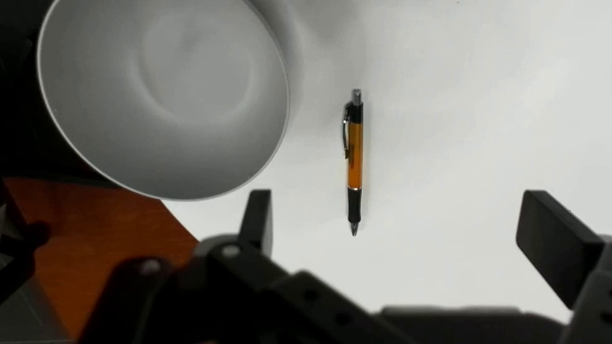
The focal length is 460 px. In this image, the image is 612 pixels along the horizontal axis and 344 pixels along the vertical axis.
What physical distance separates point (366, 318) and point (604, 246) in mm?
76

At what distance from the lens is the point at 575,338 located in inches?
3.05

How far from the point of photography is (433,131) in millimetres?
377

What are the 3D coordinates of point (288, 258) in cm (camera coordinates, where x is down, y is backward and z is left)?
(8.6, -46.0, 1.7)

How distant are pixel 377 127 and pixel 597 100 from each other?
169 millimetres

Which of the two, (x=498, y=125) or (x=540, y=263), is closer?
(x=540, y=263)

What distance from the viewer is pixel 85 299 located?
1509 mm

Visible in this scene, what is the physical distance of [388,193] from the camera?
411 millimetres

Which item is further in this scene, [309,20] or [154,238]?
[154,238]

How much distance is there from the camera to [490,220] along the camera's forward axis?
416 mm

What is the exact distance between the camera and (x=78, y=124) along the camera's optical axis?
0.330 metres

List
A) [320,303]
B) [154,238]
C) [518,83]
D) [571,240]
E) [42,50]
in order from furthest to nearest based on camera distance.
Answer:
[154,238]
[518,83]
[42,50]
[571,240]
[320,303]

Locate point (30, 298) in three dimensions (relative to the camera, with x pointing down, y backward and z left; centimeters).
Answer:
(41.8, -153.6, 90.9)

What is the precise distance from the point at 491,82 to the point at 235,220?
0.831 feet

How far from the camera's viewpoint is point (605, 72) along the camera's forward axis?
34.1cm

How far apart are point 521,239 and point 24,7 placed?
1.268 m

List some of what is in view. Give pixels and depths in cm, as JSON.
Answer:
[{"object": "orange pen", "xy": [354, 157], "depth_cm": 38.4}, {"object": "white round table", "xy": [479, 85], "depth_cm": 35.4}, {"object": "light grey bowl", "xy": [172, 79], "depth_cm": 36.2}]

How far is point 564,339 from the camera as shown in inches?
3.05
